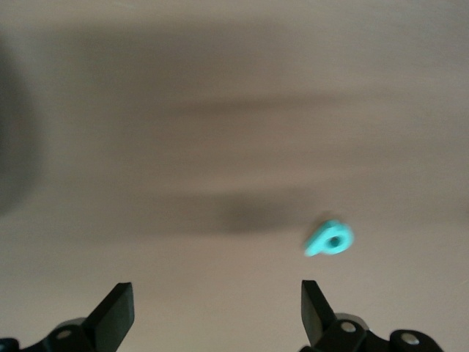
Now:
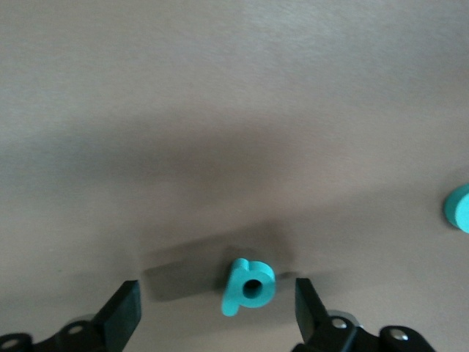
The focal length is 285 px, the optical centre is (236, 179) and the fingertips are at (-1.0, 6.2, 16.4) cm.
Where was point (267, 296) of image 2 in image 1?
[343, 247]
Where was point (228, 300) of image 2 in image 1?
[312, 247]
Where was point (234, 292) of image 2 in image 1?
[322, 242]
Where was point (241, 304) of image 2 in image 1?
[321, 251]
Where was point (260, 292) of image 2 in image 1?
[338, 245]
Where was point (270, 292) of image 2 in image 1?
[346, 245]
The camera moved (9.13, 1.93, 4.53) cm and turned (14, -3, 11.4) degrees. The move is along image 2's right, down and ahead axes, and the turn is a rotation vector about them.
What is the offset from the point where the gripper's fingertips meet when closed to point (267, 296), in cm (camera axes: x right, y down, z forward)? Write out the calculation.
Match in image 1: (343, 247)
Lens distortion: small
Without the rotation = (343, 247) rotated by (-14, 3, -11.4) degrees = (391, 301)
Parallax in x = 391 − 267 = 124 px
Pixels from centre = 391 − 236 = 155 px
Depth = (focal length × move right − pixels from centre × move ahead) ÷ parallax = (285 × 9.13 − 155 × 4.53) ÷ 124 = (2602.05 − 702.15) ÷ 124 = 1899.9 ÷ 124 = 15.3 cm
Right of the camera = (x − centre x) × depth ÷ focal length = (267 − 236) × 15.3 ÷ 285 = 1.7 cm
Down from the camera = (y − centre y) × depth ÷ focal length = (296 − 179) × 15.3 ÷ 285 = 6.3 cm
Offset = (right, down, depth) − fingertips = (1.7, 6.3, 15.3) − (-1.0, 6.2, 16.4) = (2.7, 0.1, -1.1) cm
Between the fingers? maybe
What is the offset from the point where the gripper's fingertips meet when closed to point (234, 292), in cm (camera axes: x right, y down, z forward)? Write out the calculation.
Match in image 1: (322, 242)
Lens distortion: small
Without the rotation = (322, 242) rotated by (-14, 3, -11.4) degrees = (366, 300)
Parallax in x = 366 − 234 = 132 px
Pixels from centre = 366 − 236 = 130 px
Depth = (focal length × move right − pixels from centre × move ahead) ÷ parallax = (285 × 9.13 − 130 × 4.53) ÷ 132 = (2602.05 − 588.9) ÷ 132 = 2013.15 ÷ 132 = 15.3 cm
Right of the camera = (x − centre x) × depth ÷ focal length = (234 − 236) × 15.3 ÷ 285 = -0.1 cm
Down from the camera = (y − centre y) × depth ÷ focal length = (292 − 179) × 15.3 ÷ 285 = 6.1 cm
Offset = (right, down, depth) − fingertips = (-0.1, 6.1, 15.3) − (-1.0, 6.2, 16.4) = (0.9, -0.1, -1.1) cm
Between the fingers? yes
